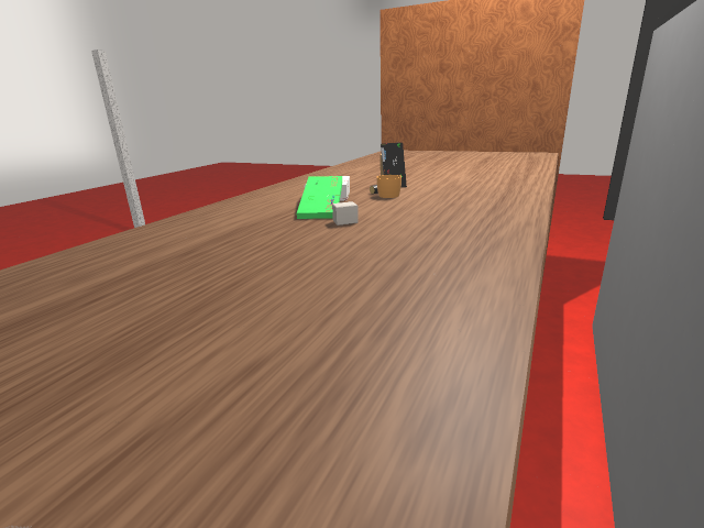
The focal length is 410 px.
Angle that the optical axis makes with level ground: 22°
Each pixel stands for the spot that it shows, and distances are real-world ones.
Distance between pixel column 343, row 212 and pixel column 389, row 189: 20.2 cm
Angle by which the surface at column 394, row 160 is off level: 69°
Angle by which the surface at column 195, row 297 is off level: 0°
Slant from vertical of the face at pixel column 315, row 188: 76°
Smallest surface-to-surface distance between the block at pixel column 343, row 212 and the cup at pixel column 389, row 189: 16.2 cm
